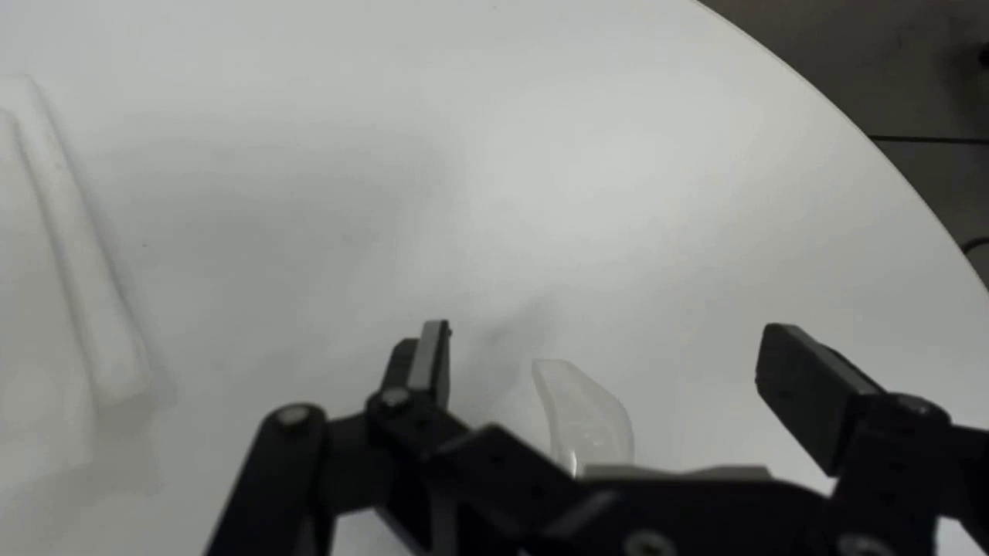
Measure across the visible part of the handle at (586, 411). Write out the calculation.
Actual size ≈ 3.8 cm
Endpoints: (547, 422), (621, 403)
Size in the image = √((621 − 547)² + (422 − 403)²) = 76 px
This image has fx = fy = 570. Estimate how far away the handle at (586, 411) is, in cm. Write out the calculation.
Depth = focal length × actual size / size in the image = 570 × 3.8 / 76 = 28.5 cm
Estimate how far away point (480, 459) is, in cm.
9.0
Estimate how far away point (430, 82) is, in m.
0.270
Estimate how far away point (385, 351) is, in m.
0.263
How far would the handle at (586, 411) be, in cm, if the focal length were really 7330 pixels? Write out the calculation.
Depth = focal length × actual size / size in the image = 7330 × 3.8 / 76 = 366.5 cm
